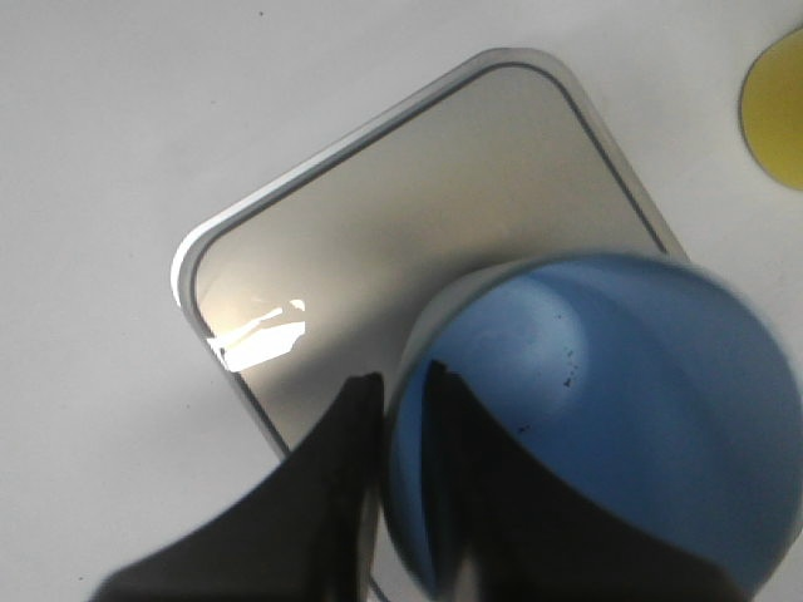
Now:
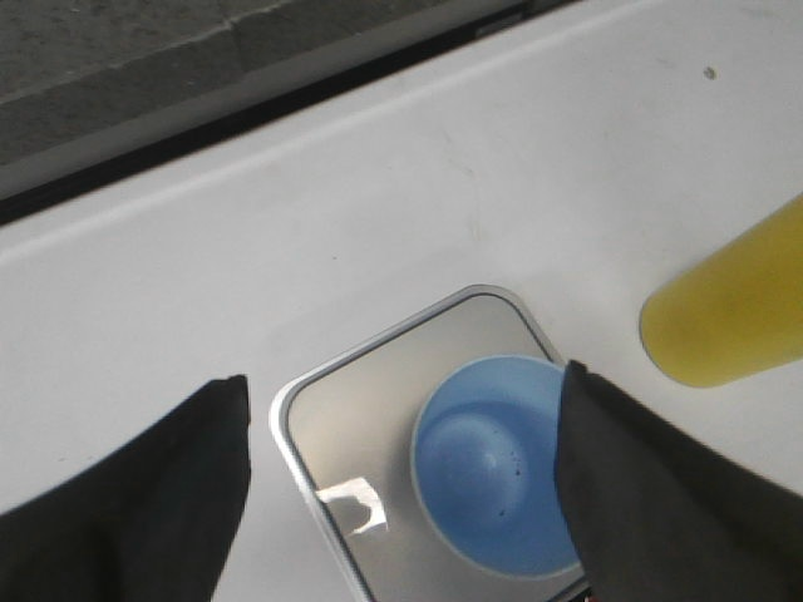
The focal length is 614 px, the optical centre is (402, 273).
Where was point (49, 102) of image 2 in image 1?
out of view
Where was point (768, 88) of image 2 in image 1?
out of view
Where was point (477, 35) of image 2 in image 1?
out of view
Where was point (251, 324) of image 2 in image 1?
[138, 131]
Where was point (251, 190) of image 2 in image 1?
out of view
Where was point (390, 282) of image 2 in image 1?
[356, 52]
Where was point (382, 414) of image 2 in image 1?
[352, 270]
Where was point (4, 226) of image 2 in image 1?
out of view
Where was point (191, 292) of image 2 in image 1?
[32, 83]
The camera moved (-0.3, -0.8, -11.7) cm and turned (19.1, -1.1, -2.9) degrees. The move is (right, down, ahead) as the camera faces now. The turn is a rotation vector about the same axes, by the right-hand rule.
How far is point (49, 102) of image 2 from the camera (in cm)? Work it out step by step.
In image 1: out of view, so can't triangulate
Depth ~ 27.2 cm
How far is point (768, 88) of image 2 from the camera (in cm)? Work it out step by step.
In image 1: out of view, so can't triangulate
Depth ~ 43.3 cm
